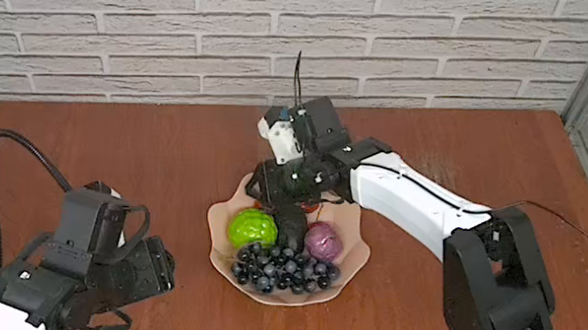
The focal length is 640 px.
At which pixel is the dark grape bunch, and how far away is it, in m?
(268, 269), 0.917 m
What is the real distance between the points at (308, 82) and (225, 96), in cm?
16.4
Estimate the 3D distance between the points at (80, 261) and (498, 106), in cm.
96.9
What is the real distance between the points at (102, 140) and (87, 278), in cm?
62.7
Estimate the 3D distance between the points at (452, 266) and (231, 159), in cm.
60.2
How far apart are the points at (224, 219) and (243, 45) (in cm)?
34.3
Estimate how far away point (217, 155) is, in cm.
118.5
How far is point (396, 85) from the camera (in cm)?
124.6
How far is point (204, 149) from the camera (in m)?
1.192
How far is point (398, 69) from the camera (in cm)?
121.7
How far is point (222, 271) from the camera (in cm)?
94.6
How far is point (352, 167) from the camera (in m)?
0.773
